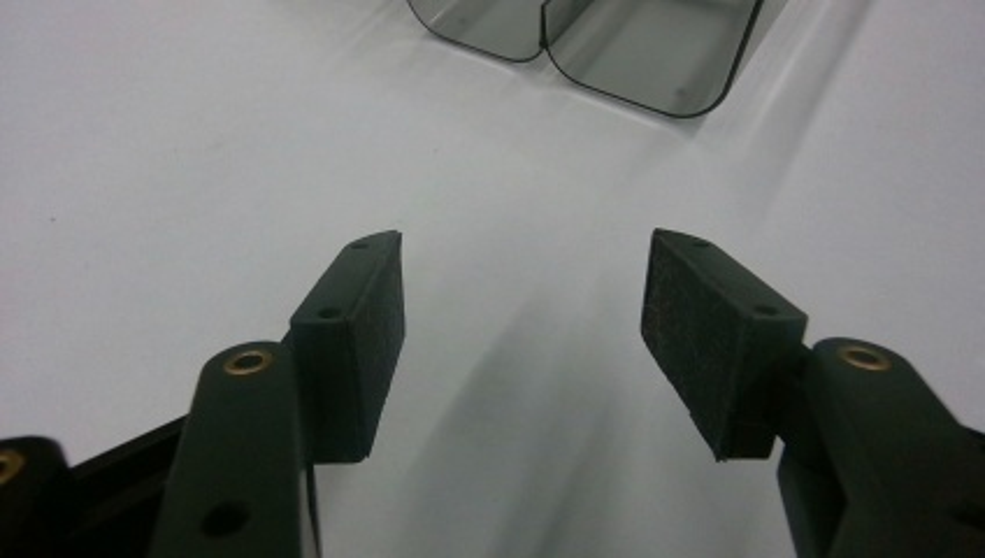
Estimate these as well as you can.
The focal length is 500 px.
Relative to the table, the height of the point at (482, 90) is 0 mm.
